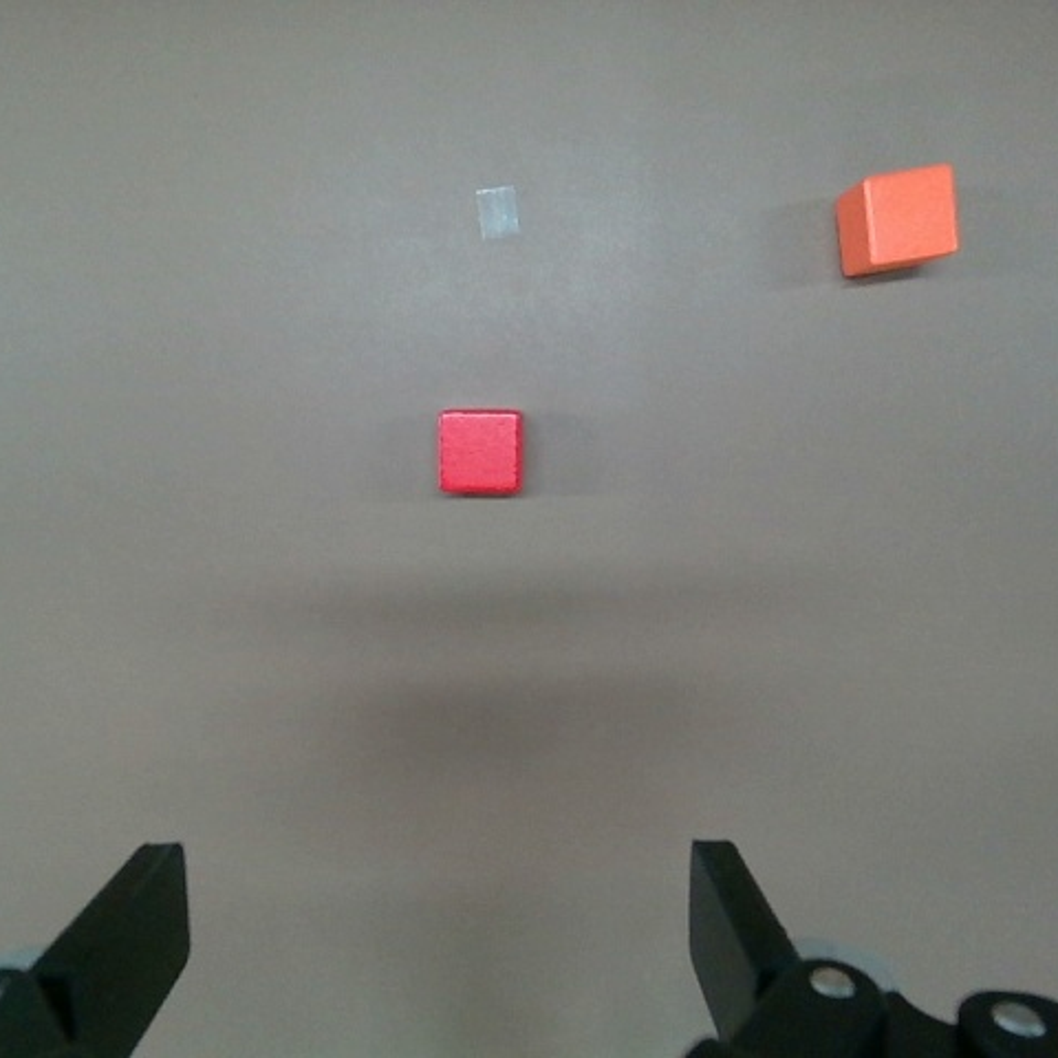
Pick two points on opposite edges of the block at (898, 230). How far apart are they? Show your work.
Actual size ≈ 5.3 cm
Opposite edges: (889, 172), (905, 268)
Apparent size = √((905 - 889)² + (268 - 172)²) = 97 px
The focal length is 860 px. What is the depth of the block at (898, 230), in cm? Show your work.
Distance from the camera = focal length × actual size / apparent size = 860 × 5.3 / 97 = 47.0 cm
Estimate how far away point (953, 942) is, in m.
0.60
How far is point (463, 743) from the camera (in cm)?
59.2
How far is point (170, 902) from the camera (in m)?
0.14
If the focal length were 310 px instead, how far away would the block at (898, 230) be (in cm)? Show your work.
Distance from the camera = focal length × actual size / apparent size = 310 × 5.3 / 97 = 16.9 cm
